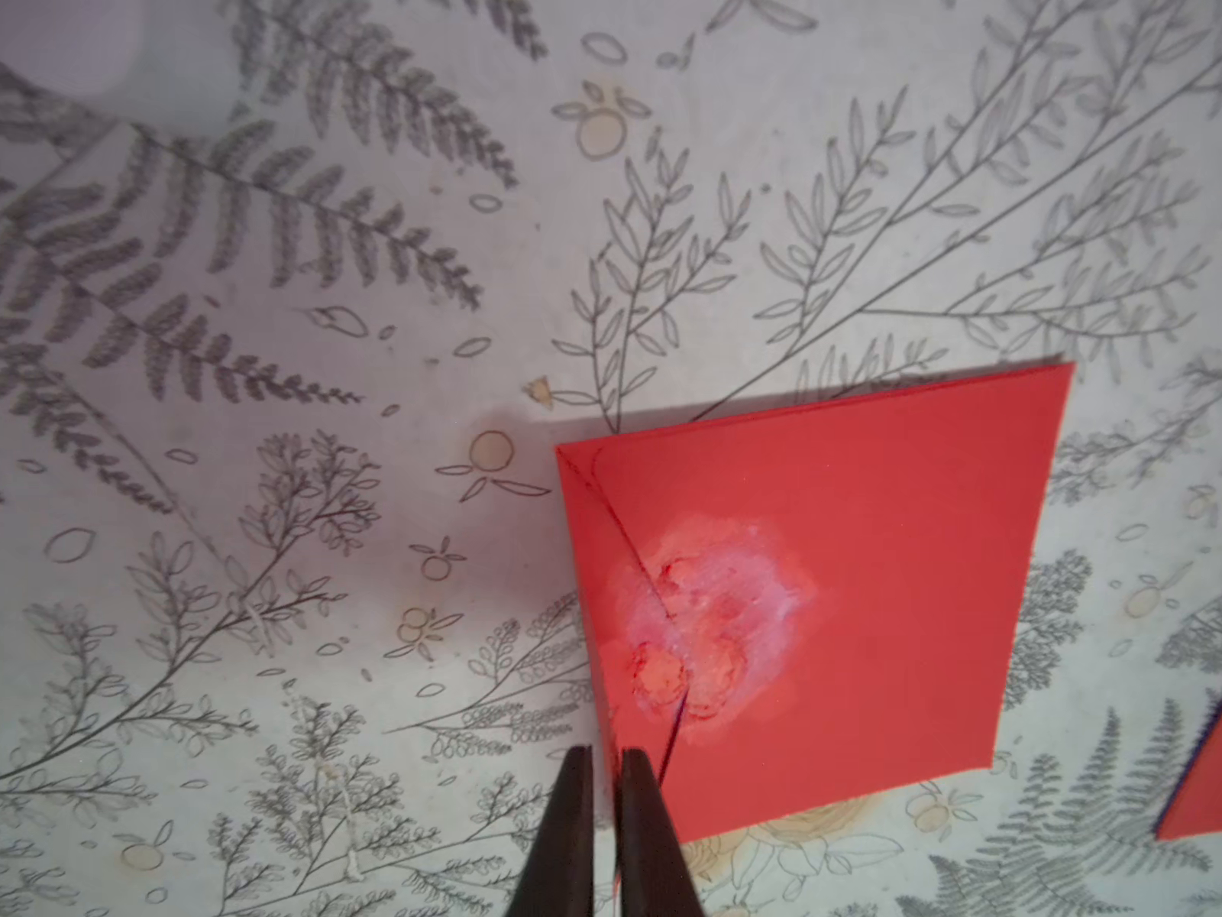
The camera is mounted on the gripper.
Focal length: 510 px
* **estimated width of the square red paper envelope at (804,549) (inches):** 4
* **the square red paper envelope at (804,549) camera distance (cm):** 11
